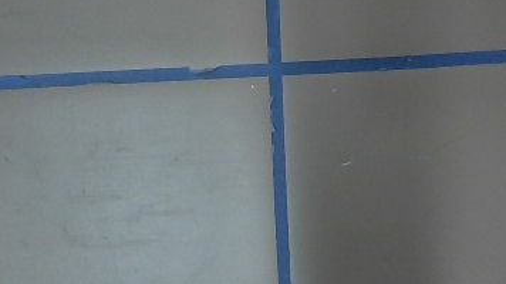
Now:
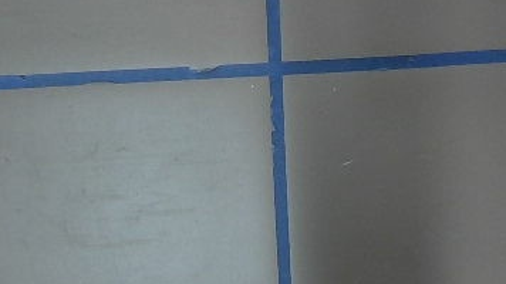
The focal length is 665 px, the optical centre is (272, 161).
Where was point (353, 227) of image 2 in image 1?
[352, 228]
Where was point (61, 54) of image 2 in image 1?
[62, 55]
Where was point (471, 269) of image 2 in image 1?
[470, 269]
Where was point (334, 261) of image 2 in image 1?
[334, 262]
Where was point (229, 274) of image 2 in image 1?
[229, 275]
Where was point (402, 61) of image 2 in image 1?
[402, 62]
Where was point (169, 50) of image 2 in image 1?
[169, 51]
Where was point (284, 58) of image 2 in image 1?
[284, 59]
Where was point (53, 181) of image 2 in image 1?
[53, 181]
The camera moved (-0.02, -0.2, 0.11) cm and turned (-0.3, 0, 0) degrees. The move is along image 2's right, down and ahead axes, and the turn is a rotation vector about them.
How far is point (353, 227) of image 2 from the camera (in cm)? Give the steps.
Same point in image 1: (352, 228)
Lens distortion: small
Without the rotation = (352, 228) rotated by (0.3, 0, 0) degrees = (352, 224)
Shift in y = 224 - 227 = -3 px, too small to triangulate
Estimated depth ≈ 50.5 cm
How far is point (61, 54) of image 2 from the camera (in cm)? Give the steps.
Same point in image 1: (62, 55)
Lens distortion: small
Without the rotation = (62, 55) rotated by (0.3, 0, 0) degrees = (62, 51)
Shift in y = 51 - 54 = -3 px, too small to triangulate
Estimated depth ≈ 48.4 cm
